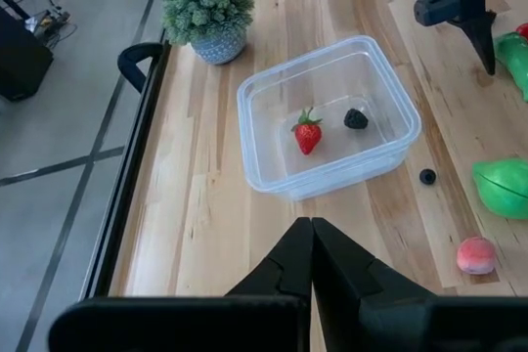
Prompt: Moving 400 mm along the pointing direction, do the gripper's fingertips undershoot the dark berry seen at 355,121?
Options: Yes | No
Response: No

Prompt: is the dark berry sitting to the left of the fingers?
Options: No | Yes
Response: No

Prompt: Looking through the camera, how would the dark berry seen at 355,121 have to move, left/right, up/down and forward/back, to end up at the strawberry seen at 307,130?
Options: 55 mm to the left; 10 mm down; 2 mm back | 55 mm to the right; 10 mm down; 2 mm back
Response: 55 mm to the left; 10 mm down; 2 mm back

